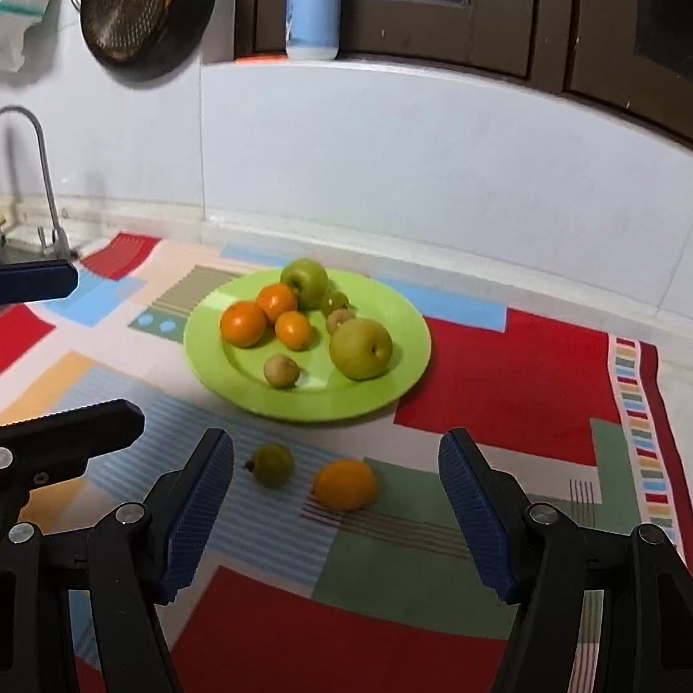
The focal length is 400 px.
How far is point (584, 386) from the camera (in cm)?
33.2
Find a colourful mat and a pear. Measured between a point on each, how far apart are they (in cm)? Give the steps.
Colourful mat: pixel (492, 386), depth ≈ 33.0 cm
Pear: pixel (362, 348), depth ≈ 30.1 cm
Gap across the image ≈ 12.3 cm
Depth gap = 33.0 − 30.1 = 2.9 cm
Distance = √(gap across the image² + depth gap²) = √(12.3² + 2.9²) = 12.6 cm
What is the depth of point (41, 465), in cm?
8.1
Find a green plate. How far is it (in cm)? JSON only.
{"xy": [394, 373], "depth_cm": 31.9}
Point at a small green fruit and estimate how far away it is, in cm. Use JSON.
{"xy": [272, 465], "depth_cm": 23.4}
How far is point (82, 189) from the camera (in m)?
0.54
